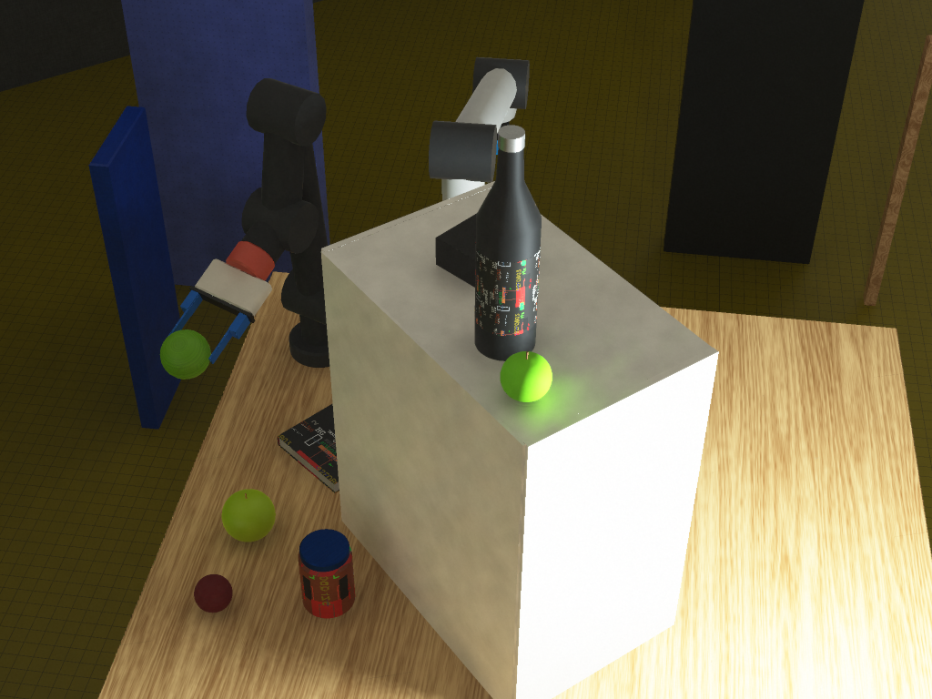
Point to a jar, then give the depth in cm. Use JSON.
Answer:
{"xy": [326, 573], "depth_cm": 198.3}

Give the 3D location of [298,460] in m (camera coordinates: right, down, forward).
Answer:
(-0.278, 0.184, 2.298)

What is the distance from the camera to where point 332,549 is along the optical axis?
6.547 feet

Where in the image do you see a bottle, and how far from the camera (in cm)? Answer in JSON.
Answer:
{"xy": [507, 256], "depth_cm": 158.3}

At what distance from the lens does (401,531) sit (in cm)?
199.7

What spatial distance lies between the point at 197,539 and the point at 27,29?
10.969ft

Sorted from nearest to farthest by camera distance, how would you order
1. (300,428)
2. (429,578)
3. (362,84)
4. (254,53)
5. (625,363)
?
1. (625,363)
2. (429,578)
3. (300,428)
4. (254,53)
5. (362,84)

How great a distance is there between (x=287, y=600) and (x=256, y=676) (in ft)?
0.467

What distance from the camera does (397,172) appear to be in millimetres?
4632

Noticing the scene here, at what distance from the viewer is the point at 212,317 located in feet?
13.253

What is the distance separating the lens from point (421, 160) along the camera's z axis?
4.689 m

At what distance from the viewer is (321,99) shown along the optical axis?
2.153 metres

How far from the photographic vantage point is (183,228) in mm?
4010

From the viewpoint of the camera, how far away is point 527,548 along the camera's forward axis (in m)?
1.689

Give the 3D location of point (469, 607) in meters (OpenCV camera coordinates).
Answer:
(0.004, 0.354, 1.891)

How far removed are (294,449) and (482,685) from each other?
1.809 ft

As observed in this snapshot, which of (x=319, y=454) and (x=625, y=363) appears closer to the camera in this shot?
(x=625, y=363)

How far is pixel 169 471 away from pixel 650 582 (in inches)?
75.81

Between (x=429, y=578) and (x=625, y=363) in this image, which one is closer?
(x=625, y=363)
